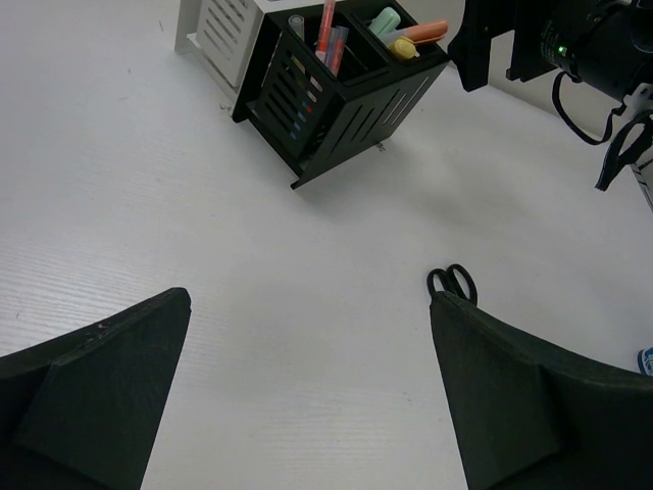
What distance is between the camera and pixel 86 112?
0.372 meters

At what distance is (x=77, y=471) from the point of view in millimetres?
84

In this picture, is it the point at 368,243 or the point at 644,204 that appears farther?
the point at 644,204

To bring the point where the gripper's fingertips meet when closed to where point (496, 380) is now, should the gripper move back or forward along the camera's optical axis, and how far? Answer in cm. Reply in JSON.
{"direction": "back", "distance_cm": 5.6}

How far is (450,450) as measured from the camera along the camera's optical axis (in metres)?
0.358

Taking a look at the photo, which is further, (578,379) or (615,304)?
(615,304)

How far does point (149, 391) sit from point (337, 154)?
0.351 metres

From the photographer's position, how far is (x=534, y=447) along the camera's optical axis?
0.077 meters

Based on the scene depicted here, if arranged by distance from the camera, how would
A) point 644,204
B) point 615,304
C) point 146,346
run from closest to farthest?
1. point 146,346
2. point 615,304
3. point 644,204

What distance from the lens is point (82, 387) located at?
0.276 ft

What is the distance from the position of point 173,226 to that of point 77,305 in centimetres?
10.1

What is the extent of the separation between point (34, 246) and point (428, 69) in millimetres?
389

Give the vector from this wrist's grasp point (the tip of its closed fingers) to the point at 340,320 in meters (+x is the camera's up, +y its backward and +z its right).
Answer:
(-0.048, -0.226, 0.022)

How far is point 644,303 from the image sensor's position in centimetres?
58.7

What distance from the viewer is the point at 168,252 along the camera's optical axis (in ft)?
1.115

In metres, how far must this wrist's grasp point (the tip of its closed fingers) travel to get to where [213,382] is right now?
0.194

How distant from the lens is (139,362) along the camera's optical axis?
0.361 ft

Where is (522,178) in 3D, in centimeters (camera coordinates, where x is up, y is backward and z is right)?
(11.4, -61.6, 31.1)

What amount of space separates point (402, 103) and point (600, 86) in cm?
19.2

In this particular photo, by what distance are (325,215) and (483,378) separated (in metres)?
0.336

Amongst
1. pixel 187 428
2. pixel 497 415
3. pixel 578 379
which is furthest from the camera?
pixel 187 428

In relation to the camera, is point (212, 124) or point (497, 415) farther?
point (212, 124)

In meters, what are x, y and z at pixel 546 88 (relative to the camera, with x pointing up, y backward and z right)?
(0.305, -0.738, 0.419)

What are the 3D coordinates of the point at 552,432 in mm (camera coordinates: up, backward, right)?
(-33, -71, 41)

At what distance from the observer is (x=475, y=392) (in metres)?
0.106

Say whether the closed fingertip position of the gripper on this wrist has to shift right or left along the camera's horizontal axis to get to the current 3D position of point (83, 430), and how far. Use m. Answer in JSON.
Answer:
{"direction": "left", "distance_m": 0.046}

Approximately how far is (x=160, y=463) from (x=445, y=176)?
1.515ft
